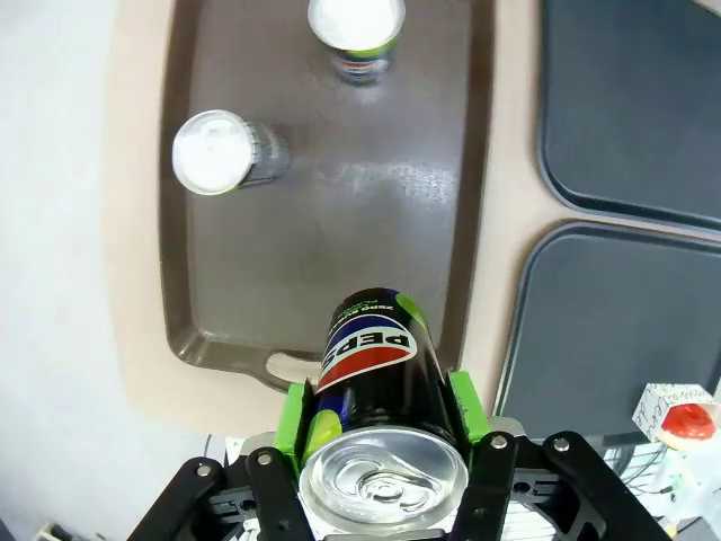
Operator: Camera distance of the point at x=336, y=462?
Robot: 0.102 m
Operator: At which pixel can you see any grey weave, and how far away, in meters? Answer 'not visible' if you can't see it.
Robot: not visible
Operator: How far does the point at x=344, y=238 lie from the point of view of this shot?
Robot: 0.359 m
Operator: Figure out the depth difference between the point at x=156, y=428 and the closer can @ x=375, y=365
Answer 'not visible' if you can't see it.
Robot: 0.315 m
